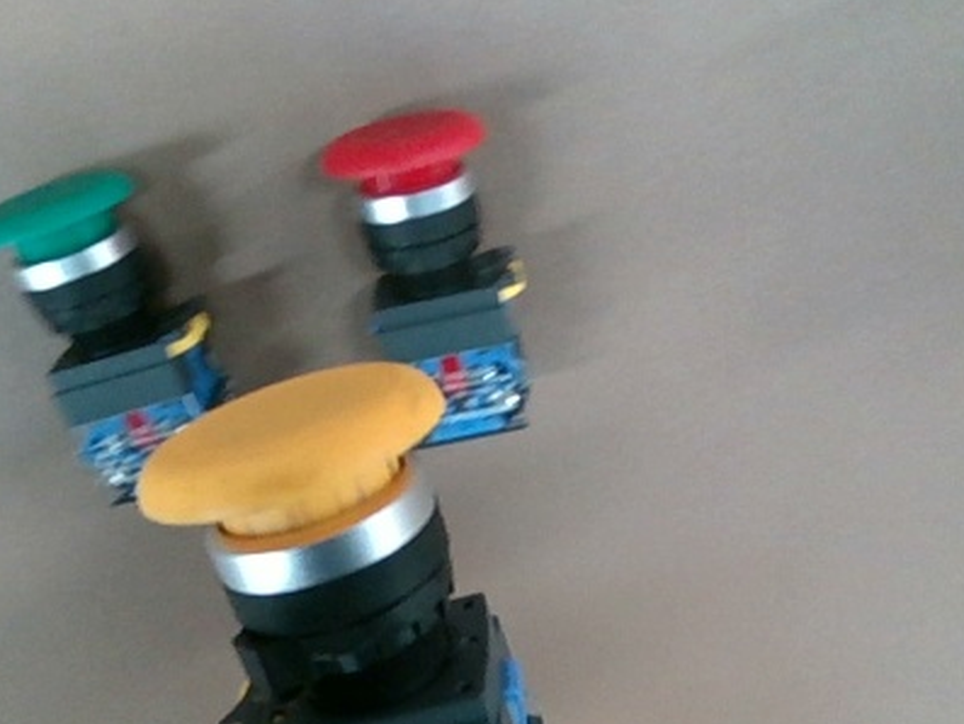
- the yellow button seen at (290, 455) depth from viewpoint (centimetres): 11.2
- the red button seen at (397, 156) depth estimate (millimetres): 207
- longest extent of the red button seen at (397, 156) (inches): 1.4
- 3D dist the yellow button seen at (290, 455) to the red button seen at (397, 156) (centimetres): 11.8
